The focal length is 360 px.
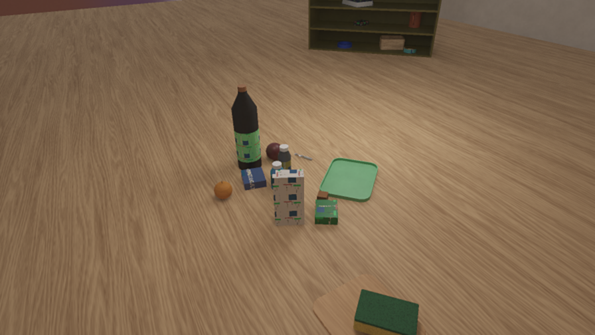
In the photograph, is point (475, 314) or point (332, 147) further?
point (332, 147)

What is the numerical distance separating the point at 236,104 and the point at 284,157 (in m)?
0.24

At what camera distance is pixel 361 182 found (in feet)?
4.10

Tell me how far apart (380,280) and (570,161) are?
3.182 ft

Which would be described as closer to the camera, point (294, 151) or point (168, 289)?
point (168, 289)

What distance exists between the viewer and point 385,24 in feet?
8.72

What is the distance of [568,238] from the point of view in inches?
39.88

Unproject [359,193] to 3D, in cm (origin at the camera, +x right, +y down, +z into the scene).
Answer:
(20.6, 8.7, 119.7)

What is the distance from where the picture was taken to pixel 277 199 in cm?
102.2

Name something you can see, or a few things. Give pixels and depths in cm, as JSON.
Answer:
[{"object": "tray", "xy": [350, 179], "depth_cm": 126.5}, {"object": "bottle", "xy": [246, 130], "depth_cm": 123.4}, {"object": "box", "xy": [326, 212], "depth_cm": 108.1}]

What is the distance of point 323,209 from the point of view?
3.580 feet

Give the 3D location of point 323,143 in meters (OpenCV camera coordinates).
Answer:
(0.105, -0.097, 1.489)

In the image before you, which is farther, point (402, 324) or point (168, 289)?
point (168, 289)

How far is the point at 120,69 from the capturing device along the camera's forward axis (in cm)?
236.9

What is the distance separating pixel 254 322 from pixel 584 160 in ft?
4.39

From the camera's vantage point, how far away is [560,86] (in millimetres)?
1974

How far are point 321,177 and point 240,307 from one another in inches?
22.57

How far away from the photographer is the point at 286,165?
124.5cm
